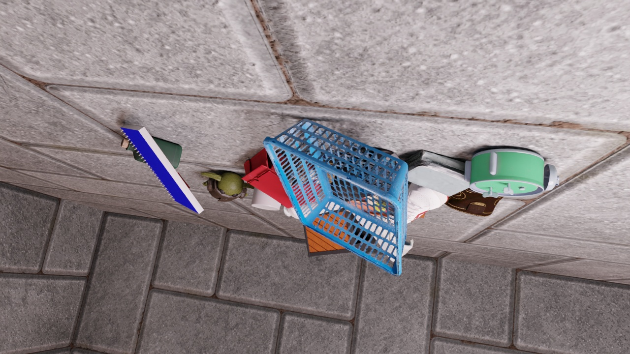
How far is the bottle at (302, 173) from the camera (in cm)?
99.6
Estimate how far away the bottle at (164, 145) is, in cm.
107.0
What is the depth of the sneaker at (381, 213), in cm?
133.7
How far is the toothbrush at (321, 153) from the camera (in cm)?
95.4
